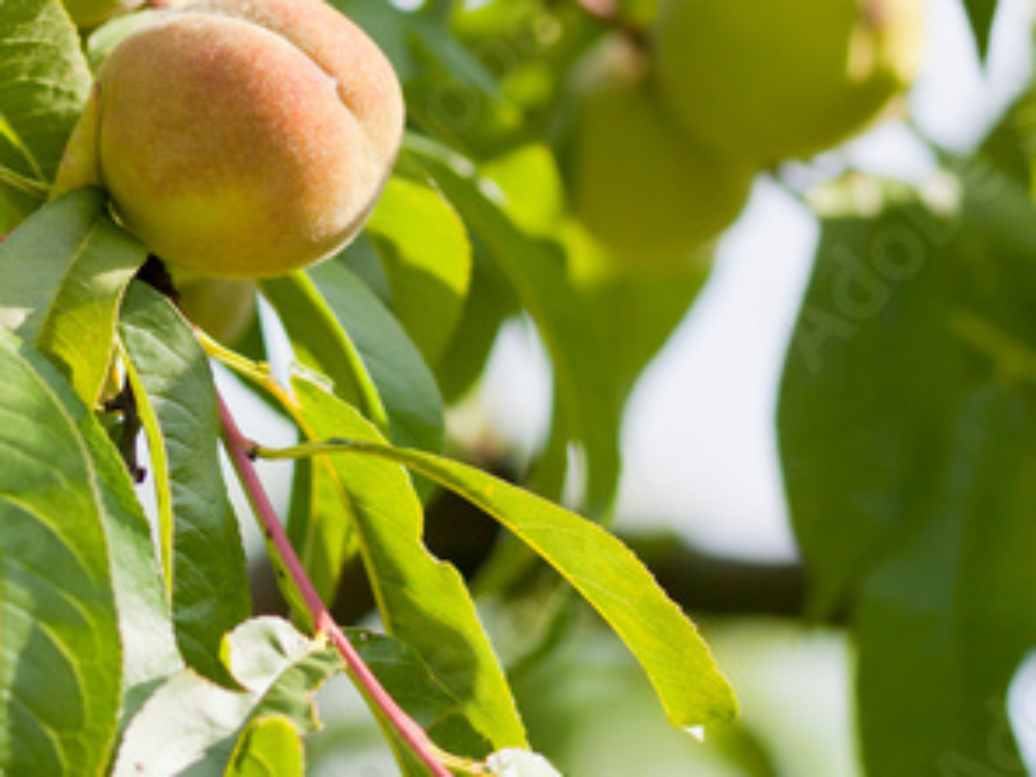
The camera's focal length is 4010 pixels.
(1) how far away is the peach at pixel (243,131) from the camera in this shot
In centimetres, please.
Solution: 70.0 cm
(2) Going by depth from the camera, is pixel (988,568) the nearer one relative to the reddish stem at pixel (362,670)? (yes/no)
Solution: no
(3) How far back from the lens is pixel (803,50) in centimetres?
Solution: 102.6 cm
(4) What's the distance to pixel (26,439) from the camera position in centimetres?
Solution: 60.2 cm
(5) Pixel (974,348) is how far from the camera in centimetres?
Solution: 103.1 cm
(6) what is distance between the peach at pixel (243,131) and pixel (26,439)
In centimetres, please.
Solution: 11.4 cm
